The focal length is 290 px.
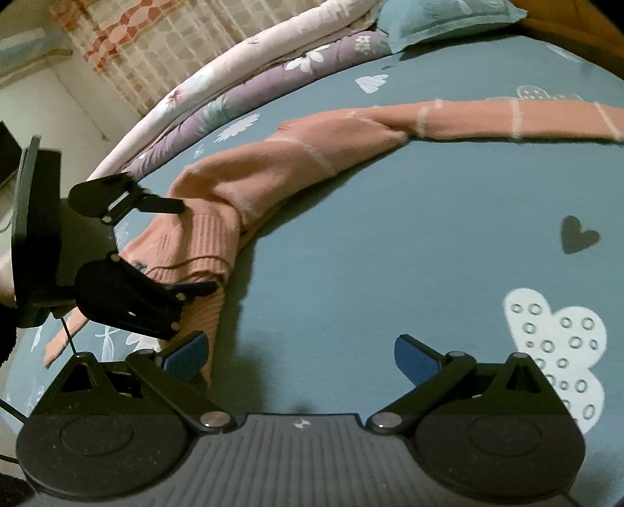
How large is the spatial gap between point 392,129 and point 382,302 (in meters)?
0.235

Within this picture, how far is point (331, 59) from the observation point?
676mm

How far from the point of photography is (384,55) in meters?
0.645

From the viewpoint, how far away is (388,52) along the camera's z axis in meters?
0.627

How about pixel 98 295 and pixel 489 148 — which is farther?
pixel 489 148

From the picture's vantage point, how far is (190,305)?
23.9 centimetres

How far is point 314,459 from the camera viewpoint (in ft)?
0.149

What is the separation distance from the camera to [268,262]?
29.6 cm

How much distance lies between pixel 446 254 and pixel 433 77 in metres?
0.430

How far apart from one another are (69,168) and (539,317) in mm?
2613

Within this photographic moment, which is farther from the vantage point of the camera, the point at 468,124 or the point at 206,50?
the point at 206,50

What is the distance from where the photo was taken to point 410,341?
119 millimetres

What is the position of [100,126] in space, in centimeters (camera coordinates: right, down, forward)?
(-186.3, -130.2, 196.4)

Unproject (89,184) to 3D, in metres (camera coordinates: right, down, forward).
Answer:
(-0.185, -0.073, 0.197)

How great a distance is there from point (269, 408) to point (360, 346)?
80 millimetres

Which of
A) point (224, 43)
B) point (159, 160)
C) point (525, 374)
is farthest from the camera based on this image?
point (224, 43)

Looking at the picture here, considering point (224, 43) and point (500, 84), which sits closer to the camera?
point (500, 84)

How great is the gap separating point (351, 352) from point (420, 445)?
0.498 ft

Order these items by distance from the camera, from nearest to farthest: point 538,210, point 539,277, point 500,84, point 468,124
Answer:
point 539,277, point 538,210, point 468,124, point 500,84

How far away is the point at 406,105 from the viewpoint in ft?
1.034

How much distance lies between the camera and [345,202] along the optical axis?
301 millimetres

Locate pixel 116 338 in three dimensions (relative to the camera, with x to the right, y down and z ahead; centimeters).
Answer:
(-27.2, 10.3, 35.4)

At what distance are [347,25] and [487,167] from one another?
731 mm
